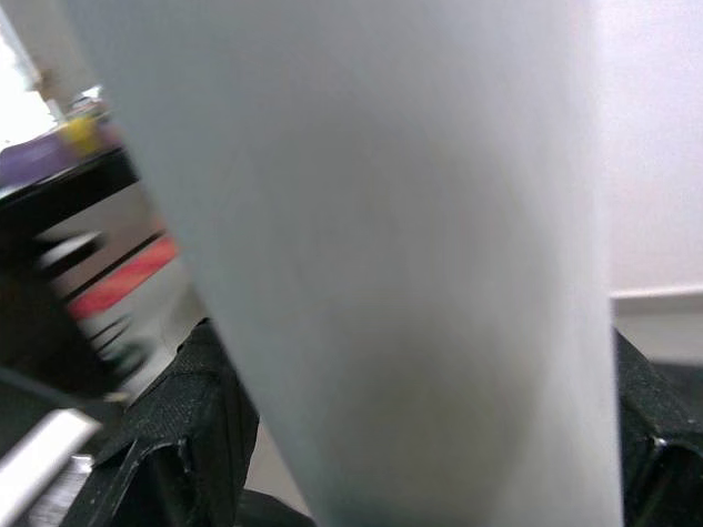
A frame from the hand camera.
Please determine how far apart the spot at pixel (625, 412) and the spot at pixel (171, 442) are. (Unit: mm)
63
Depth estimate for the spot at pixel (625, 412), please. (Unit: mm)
63
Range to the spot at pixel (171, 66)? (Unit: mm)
41
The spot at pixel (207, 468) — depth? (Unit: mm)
65
